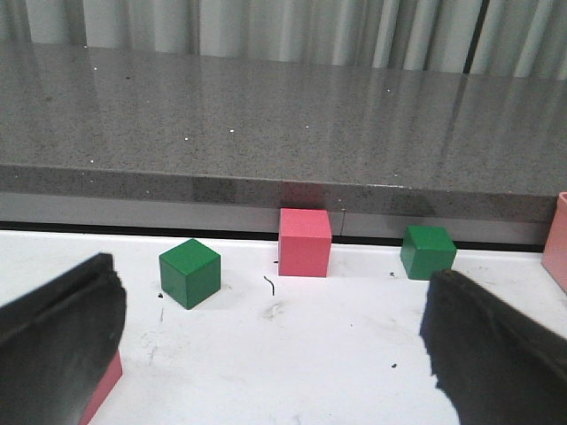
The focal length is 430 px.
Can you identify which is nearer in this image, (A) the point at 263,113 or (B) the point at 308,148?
(B) the point at 308,148

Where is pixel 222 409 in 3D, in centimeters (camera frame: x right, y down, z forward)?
(-5.2, 18.5, 37.4)

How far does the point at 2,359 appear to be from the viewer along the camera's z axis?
0.064 metres

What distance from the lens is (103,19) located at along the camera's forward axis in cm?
102.9

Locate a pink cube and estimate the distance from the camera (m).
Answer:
[306, 242], 0.501 m

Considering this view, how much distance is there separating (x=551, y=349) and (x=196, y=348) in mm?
400

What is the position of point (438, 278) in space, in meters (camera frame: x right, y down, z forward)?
(0.034, 0.019, 0.096)

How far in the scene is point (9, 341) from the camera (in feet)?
0.214

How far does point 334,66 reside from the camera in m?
1.065

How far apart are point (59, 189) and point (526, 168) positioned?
24.69 inches

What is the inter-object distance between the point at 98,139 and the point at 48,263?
0.180 meters

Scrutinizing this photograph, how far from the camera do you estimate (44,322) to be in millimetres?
73

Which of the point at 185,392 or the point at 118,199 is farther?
the point at 118,199

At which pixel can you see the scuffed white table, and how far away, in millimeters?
[292, 355], 427 millimeters

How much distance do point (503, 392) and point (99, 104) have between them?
0.751 m

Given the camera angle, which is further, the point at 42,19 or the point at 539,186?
the point at 42,19

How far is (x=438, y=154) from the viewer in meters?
0.643

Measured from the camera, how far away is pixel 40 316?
0.235 feet

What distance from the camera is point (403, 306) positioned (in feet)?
1.631
